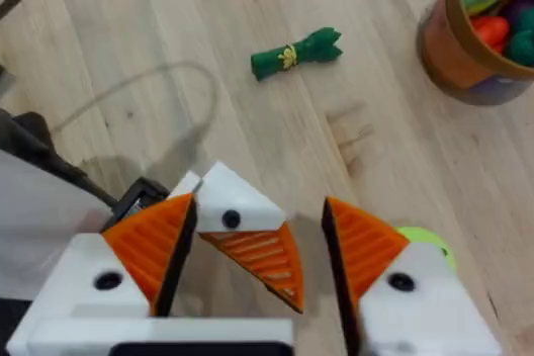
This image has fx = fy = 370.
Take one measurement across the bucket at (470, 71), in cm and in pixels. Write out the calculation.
Real span ~ 13.8 cm
Opposite edges: (422, 26), (522, 90)
Apparent span = sqrt((522 - 422)**2 + (90 - 26)**2) = 119 px
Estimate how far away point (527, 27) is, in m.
0.34
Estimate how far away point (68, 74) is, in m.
0.41
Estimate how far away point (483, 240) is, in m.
0.40
